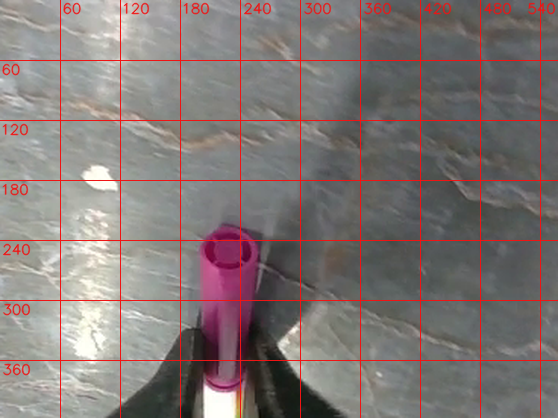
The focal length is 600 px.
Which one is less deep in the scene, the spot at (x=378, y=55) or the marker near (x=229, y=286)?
The spot at (x=378, y=55)
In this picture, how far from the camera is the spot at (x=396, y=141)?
11.3 cm
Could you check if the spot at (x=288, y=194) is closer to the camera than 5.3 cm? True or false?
False
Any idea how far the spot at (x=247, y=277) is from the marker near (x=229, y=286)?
0.4 cm
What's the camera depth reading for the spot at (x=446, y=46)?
10.3 cm
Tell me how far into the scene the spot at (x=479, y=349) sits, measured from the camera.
13.8 cm
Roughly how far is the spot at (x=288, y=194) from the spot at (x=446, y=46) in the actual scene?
4.0 cm
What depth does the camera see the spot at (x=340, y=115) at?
11.2 cm
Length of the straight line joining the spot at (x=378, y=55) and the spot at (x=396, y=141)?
1.7 cm
